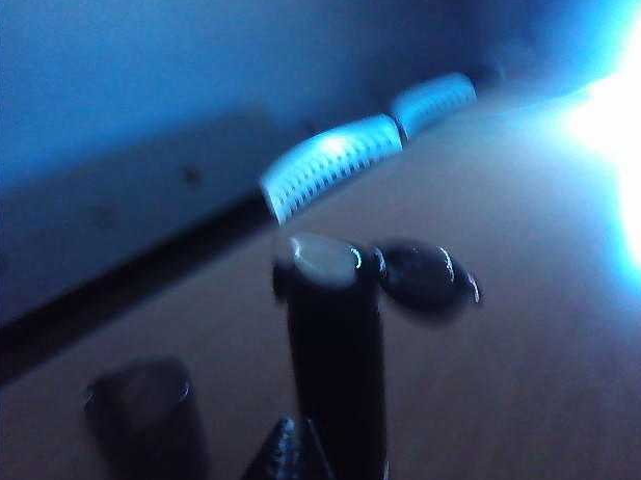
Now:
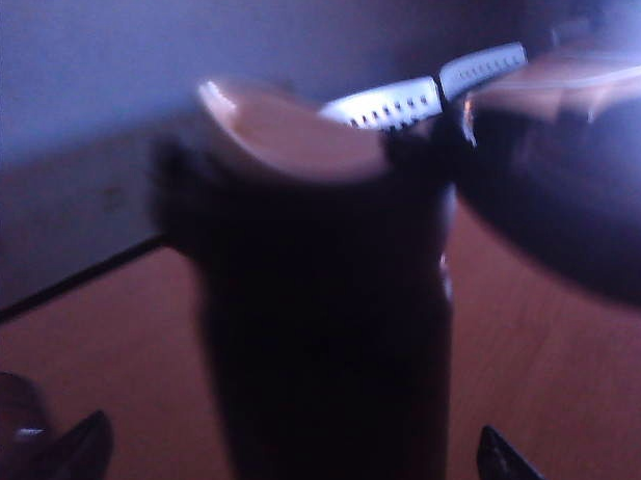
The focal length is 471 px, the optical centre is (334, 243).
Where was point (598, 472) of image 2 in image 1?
[477, 403]
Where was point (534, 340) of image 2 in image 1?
[451, 333]
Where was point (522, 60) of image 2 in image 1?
[469, 95]
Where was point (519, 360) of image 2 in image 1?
[441, 345]
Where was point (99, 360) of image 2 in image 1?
[171, 358]
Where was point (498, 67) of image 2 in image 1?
[448, 102]
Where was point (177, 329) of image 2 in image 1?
[220, 336]
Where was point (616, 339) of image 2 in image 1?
[500, 330]
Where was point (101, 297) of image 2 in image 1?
[158, 316]
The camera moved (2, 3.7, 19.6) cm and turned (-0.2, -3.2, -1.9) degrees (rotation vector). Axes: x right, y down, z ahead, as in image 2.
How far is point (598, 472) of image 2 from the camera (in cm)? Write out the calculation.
In image 1: (477, 403)
Lens distortion: small
Corrected for the turn = (477, 403) rotated by (0.2, 3.2, 1.9) degrees = (501, 409)
Shift in x = 501 - 598 = -97 px
Pixels from centre = 501 - 334 = 167 px
Depth = (focal length * move right - pixels from centre * move ahead) / shift = (471 * 2 - 167 * 19.6) / (-97) = (942 - 3273.2) / (-97) = -2331.2 / (-97) = 24.0 cm
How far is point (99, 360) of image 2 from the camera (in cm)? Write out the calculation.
In image 1: (171, 358)
Lens distortion: small
Corrected for the turn = (171, 358) rotated by (0.2, 3.2, 1.9) degrees = (196, 349)
Shift in x = 196 - 99 = 97 px
Pixels from centre = 196 - 334 = -138 px
Depth = (focal length * move right - pixels from centre * move ahead) / shift = (471 * 2 - (-138) * 19.6) / 97 = (942 - (-2704.8)) / 97 = 3646.8 / 97 = 37.6 cm
